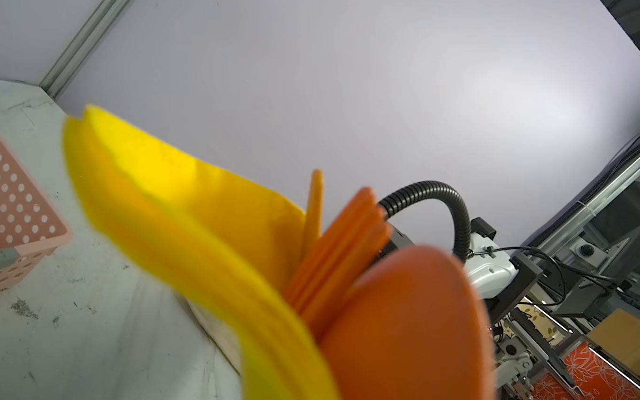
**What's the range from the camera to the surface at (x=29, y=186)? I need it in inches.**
13.3 inches.

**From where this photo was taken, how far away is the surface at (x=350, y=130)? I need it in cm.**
70.5 centimeters.

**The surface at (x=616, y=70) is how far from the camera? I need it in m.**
0.674 meters.

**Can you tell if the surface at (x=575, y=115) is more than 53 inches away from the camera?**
No.

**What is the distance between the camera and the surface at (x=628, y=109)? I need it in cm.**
68.9 centimeters.

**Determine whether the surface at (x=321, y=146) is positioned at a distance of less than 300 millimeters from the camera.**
No.

